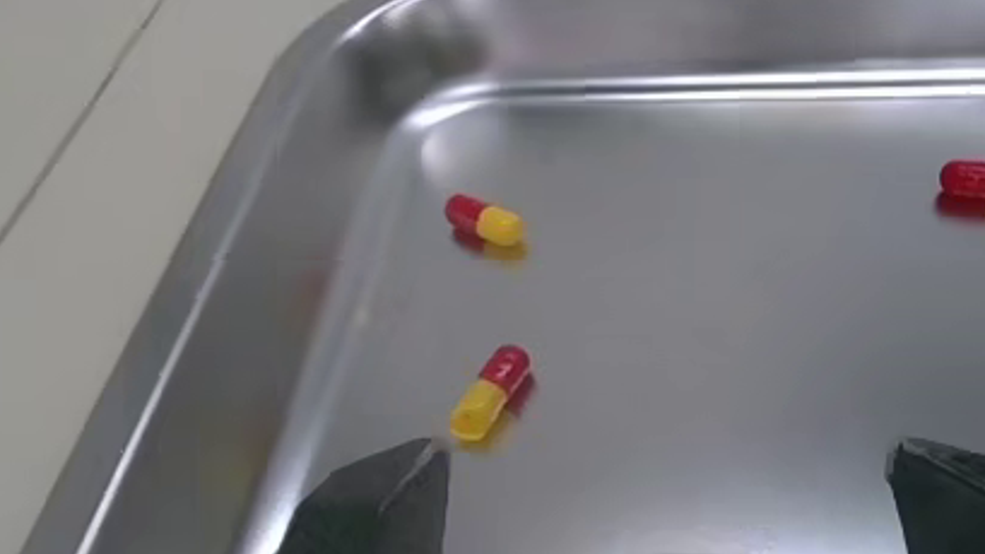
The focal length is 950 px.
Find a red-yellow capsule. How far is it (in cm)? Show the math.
Location: (475, 217)
Opposite edges: (447, 207), (524, 236)
Apparent span = √((524 − 447)² + (236 − 207)²) = 82 px
Actual span ≈ 1.9 cm
Depth = focal length × actual span ÷ apparent span = 950 × 1.9 ÷ 82 = 22.0 cm
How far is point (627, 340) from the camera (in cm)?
19.2
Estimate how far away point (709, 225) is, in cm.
20.7
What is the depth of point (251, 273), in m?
0.188
